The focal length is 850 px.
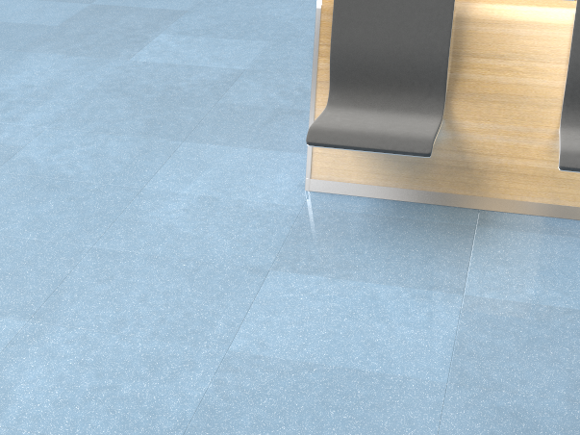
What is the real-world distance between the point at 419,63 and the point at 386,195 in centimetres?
58

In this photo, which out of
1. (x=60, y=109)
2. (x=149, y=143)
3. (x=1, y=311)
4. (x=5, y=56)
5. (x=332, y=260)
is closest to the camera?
(x=1, y=311)

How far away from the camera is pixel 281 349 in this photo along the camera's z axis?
9.35ft

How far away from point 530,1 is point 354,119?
858mm

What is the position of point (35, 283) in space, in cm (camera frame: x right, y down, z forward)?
(-95, 25, 324)

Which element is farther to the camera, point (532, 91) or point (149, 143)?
point (149, 143)

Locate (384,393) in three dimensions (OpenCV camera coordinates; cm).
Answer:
(30, 55, 265)

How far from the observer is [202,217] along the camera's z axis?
142 inches

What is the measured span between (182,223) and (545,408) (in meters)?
1.70

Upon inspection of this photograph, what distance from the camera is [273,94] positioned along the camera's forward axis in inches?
186

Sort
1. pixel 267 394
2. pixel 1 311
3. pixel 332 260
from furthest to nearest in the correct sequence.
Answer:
pixel 332 260 > pixel 1 311 > pixel 267 394

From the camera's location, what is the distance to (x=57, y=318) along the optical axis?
305 centimetres

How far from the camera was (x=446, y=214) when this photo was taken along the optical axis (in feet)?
11.7

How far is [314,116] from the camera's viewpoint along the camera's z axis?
372 cm

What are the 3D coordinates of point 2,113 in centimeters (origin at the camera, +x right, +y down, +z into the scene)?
(-151, -55, 462)

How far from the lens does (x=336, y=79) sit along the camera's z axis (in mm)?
3627

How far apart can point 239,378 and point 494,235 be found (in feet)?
4.23

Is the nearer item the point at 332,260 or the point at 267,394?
the point at 267,394

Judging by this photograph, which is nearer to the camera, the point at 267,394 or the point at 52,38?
the point at 267,394

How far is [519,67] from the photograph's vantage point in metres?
3.46

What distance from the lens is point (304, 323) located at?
117 inches

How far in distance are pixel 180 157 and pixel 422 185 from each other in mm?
1191

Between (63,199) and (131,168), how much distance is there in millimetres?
372
